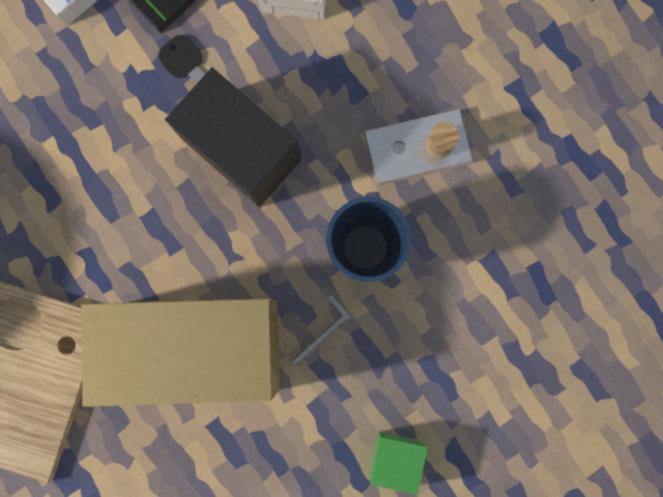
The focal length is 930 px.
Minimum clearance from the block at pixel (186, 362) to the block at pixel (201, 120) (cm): 6.2
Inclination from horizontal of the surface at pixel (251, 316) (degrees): 0
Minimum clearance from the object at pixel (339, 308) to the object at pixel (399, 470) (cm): 6.7
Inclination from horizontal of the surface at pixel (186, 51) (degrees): 0
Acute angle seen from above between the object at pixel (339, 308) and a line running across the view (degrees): 42
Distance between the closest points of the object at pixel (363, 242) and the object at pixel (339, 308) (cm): 2.1
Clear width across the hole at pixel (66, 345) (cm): 1.2
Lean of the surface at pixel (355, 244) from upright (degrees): 90
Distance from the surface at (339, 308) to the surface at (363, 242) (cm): 4.5
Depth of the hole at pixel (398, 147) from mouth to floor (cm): 0.6
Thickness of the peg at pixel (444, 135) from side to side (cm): 1.8
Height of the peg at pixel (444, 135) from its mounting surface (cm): 2.9
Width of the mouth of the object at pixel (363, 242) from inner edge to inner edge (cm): 4.4
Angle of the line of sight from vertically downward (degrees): 4
